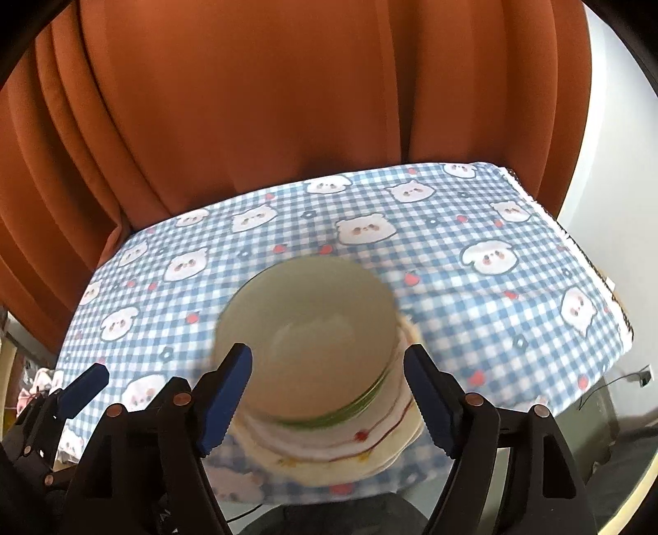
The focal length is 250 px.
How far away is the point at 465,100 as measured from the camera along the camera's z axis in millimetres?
416

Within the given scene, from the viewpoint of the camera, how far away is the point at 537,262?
32.3 centimetres

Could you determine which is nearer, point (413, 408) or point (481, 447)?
point (481, 447)

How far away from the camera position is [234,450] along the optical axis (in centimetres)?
21.4

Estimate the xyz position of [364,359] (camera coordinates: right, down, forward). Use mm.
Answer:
(22, 46, 144)

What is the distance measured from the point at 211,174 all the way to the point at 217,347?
487mm

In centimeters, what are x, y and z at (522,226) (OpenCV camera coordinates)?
(39.0, -11.2, 38.5)

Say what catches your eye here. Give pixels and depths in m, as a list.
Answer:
- pale green bowl [304, 329]: 0.176 m
- wide cream plate [350, 465]: 0.162 m
- orange curtain [287, 103]: 0.410 m
- desk [472, 230]: 0.388 m

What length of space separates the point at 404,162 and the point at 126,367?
70.9 centimetres

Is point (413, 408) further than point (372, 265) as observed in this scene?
No

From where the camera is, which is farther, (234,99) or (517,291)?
(234,99)

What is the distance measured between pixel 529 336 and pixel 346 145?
0.505 m

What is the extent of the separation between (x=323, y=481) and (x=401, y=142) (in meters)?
0.631

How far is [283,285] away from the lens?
19.1 cm

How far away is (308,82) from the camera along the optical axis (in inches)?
14.96

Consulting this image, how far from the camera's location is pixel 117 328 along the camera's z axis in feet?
1.114

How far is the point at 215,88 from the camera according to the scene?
13.78 inches

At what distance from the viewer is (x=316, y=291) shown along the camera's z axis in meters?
0.186
